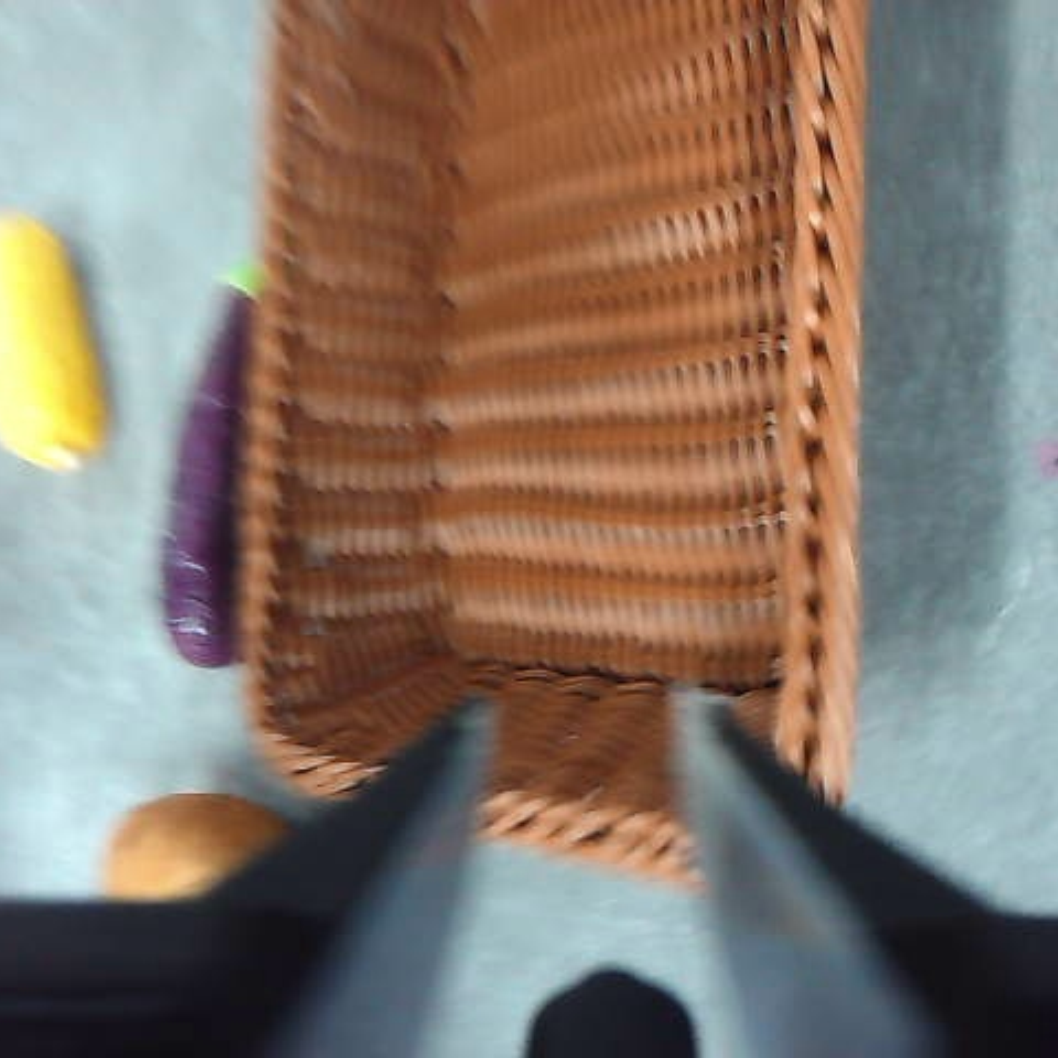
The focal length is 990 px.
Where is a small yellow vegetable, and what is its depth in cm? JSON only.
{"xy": [45, 408], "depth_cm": 44.7}
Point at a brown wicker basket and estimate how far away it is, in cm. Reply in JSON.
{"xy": [549, 463], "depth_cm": 30.1}
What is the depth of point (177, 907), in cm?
5.8
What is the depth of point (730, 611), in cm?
26.9
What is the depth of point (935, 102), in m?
0.256
